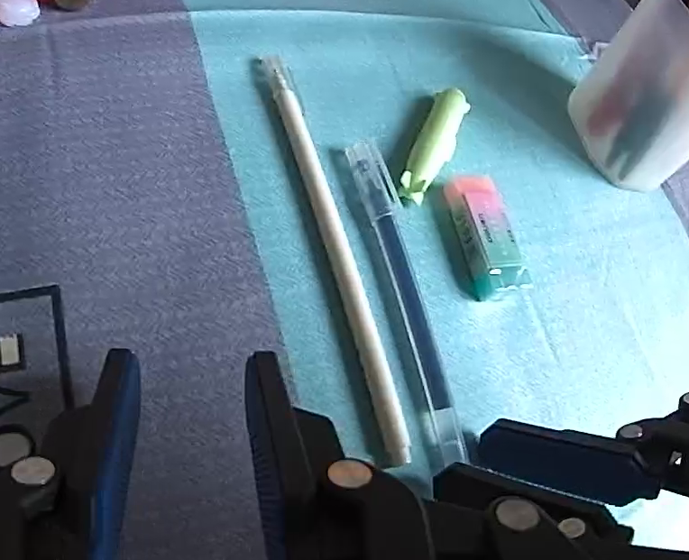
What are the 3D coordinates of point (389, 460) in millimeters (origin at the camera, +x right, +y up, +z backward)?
(15, -53, -157)

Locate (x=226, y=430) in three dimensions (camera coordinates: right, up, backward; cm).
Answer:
(-3.0, -4.1, -14.2)

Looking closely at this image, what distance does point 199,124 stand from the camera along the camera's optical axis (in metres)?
0.182

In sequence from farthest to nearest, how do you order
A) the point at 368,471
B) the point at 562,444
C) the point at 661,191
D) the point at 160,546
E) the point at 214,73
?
the point at 661,191 > the point at 214,73 > the point at 562,444 > the point at 160,546 > the point at 368,471

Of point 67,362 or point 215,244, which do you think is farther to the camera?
point 215,244

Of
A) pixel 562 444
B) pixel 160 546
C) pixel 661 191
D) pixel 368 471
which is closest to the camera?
pixel 368 471

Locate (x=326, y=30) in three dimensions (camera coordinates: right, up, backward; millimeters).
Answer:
(-4, 109, -228)

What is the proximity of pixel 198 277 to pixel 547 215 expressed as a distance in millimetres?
153

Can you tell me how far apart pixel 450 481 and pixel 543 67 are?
0.773ft

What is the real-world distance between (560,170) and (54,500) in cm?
24.6

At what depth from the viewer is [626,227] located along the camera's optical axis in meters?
0.253

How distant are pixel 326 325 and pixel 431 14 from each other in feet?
0.619

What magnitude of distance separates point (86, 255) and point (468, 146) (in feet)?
0.526

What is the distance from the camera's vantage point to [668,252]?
0.857 feet

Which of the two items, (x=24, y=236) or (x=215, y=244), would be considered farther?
(x=215, y=244)

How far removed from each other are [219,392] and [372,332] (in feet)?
0.166

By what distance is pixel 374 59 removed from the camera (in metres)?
0.231

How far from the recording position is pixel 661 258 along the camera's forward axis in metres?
0.255

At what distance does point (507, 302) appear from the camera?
200mm

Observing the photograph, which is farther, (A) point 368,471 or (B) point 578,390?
(B) point 578,390

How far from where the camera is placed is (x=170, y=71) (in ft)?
0.612

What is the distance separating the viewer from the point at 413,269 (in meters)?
0.190

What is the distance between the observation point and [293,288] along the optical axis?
16.9 centimetres
